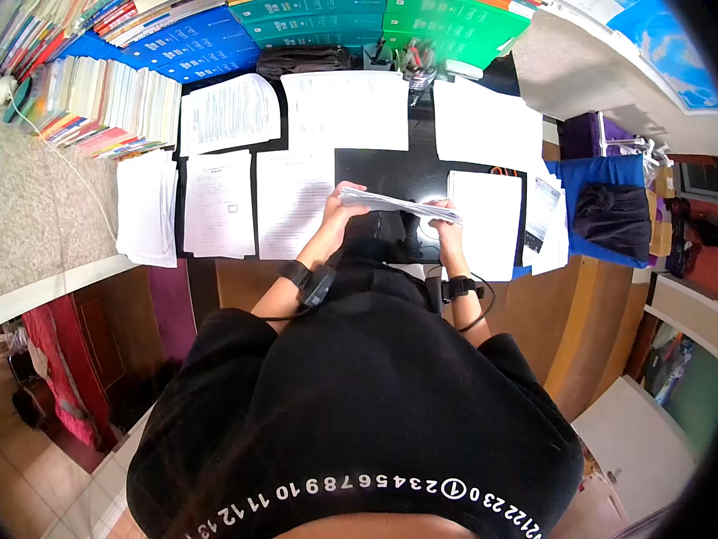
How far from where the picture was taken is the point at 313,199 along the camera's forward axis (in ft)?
2.27

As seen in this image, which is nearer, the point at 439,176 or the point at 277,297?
the point at 277,297

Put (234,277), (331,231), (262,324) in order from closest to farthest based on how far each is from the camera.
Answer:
(262,324)
(331,231)
(234,277)

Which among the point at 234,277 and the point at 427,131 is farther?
the point at 234,277

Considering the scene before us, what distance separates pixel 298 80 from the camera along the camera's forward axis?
1.811ft

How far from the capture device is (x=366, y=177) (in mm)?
680

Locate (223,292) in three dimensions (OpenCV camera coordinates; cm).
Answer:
(-77.9, 14.0, 145.6)

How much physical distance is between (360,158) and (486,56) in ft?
1.52

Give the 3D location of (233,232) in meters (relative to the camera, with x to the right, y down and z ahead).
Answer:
(-0.348, -0.101, 0.707)

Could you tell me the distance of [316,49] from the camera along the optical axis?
1.593 ft

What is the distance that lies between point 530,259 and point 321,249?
0.95 meters

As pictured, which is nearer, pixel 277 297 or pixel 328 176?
pixel 277 297

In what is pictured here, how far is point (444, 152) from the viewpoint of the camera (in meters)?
0.66

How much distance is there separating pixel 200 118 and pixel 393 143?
0.56 m

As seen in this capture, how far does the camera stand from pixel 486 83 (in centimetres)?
59.5

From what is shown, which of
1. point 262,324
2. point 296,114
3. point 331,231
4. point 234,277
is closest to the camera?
point 262,324

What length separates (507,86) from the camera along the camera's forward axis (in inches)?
23.42

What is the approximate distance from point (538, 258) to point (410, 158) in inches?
29.35

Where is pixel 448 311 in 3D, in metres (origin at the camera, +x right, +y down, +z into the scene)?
(0.167, 0.079, 0.491)

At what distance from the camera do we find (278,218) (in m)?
0.70

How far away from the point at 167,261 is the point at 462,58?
102.8 cm

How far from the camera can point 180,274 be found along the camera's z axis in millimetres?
1435

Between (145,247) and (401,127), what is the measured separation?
83.2cm
